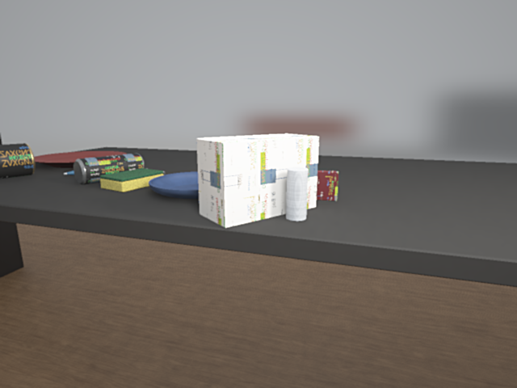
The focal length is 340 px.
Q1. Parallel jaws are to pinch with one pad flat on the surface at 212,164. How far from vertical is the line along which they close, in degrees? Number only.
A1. 90

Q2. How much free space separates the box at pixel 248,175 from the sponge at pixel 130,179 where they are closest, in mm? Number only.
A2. 212

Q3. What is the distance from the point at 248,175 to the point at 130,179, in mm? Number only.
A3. 297

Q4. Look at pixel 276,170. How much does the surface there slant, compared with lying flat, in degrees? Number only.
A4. 90

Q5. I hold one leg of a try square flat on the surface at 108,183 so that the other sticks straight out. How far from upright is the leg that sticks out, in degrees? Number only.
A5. 89

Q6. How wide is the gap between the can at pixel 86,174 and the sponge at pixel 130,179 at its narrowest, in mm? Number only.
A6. 17

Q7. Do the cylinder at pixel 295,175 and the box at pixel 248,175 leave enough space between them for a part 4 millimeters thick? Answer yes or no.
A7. Yes

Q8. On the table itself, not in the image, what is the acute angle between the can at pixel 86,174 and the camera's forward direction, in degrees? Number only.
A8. 42

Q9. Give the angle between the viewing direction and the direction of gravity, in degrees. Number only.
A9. 76

